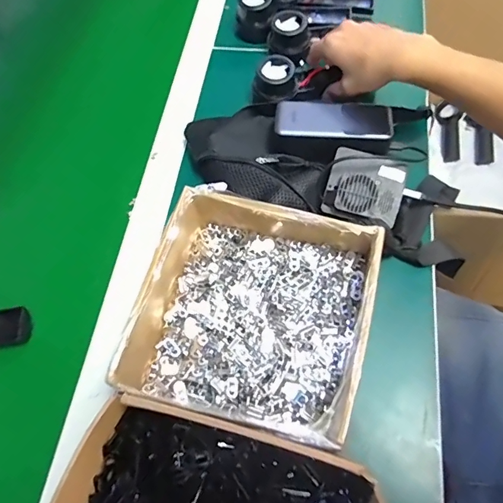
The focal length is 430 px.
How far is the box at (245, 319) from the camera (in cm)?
39.3
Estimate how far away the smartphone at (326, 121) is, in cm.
47.5
